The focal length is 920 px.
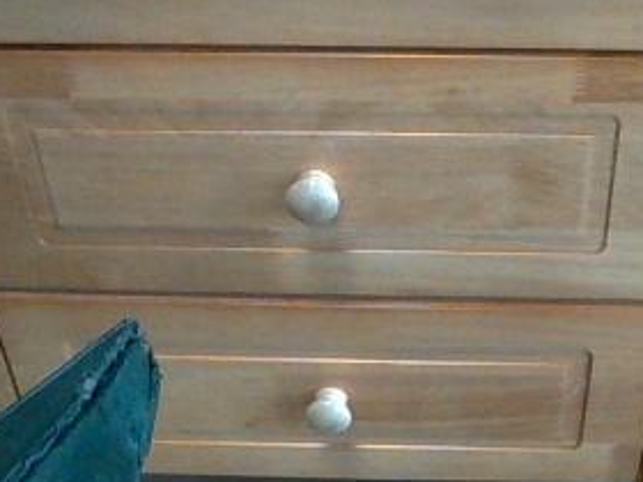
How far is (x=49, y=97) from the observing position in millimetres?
442

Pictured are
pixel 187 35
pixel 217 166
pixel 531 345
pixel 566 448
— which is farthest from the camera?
pixel 566 448

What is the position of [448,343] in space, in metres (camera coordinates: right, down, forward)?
(0.071, 0.056, 0.514)

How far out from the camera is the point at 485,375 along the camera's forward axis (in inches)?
20.72

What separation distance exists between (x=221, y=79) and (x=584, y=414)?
294mm

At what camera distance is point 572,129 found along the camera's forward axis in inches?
16.87

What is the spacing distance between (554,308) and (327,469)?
0.610ft

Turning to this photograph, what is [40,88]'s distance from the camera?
0.439 meters

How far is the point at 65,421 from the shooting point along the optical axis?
85mm

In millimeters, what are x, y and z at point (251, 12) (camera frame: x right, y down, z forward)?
(-31, -102, 405)

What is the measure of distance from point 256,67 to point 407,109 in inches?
2.86

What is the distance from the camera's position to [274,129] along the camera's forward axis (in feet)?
1.439

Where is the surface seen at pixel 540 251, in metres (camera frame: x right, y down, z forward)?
(0.114, 0.005, 0.471)

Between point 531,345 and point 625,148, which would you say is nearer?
point 625,148

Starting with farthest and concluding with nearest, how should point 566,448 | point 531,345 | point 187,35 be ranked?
point 566,448 > point 531,345 > point 187,35

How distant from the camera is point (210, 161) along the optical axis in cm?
45.4

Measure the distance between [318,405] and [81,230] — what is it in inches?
6.44

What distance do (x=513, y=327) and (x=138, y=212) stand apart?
20.8cm

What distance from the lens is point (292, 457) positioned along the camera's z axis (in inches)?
23.04

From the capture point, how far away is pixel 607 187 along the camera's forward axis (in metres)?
0.446

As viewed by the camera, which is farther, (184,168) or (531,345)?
(531,345)

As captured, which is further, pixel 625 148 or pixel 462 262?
pixel 462 262

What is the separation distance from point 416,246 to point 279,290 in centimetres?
7.9
